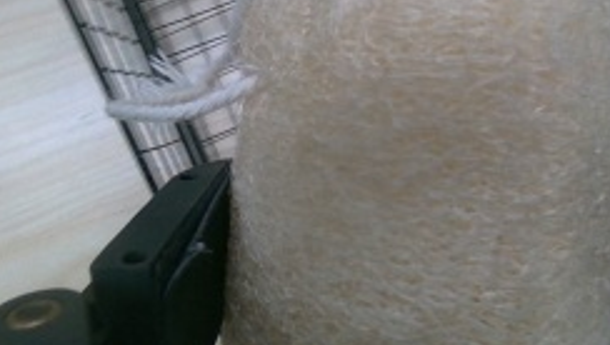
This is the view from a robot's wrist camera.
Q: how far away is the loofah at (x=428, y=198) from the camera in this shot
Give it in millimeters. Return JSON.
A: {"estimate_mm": 69}
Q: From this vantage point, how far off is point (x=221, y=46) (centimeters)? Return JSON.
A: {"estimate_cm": 24.2}
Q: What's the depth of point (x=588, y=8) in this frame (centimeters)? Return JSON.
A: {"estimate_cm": 6.6}
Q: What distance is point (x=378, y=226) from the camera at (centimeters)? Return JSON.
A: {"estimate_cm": 7.0}
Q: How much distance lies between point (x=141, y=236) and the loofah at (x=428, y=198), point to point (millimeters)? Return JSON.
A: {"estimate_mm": 38}
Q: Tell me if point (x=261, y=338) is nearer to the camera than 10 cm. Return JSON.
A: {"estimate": true}
